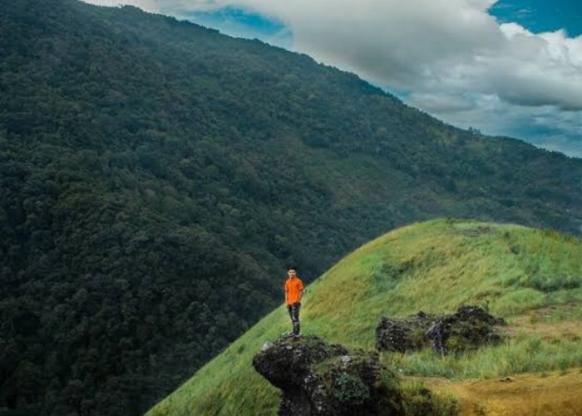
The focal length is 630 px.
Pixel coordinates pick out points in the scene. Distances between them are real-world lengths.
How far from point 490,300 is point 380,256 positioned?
1332 cm

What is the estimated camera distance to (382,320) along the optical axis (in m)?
17.3

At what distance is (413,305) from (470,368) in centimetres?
1375

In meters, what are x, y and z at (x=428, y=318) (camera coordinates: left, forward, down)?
(-3.86, 17.66, 3.09)

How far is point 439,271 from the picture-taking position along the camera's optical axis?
91.7ft

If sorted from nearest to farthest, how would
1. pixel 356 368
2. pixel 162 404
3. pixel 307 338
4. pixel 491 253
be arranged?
pixel 356 368 → pixel 307 338 → pixel 491 253 → pixel 162 404

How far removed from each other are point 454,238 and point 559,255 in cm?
725

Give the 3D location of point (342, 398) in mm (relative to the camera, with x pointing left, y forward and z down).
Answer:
(-857, 10375, 3148)

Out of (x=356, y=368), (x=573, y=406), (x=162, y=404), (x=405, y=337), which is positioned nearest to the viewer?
(x=573, y=406)

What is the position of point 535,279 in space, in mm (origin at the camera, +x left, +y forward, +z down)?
(-8523, 21891, 2474)

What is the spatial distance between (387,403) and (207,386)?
22778 millimetres

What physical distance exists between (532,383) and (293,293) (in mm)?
7627

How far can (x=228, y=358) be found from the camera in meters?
36.9

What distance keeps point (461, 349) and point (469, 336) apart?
55 centimetres

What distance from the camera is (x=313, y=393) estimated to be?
10859 millimetres

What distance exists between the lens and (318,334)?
93.2 feet

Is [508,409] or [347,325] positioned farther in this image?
[347,325]

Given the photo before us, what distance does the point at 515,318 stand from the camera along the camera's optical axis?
18062 millimetres

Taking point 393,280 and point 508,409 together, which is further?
point 393,280

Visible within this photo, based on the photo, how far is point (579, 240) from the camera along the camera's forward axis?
26.8 metres

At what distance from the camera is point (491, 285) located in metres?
22.7

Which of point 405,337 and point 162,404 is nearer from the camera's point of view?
point 405,337

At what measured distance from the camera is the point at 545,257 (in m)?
24.3
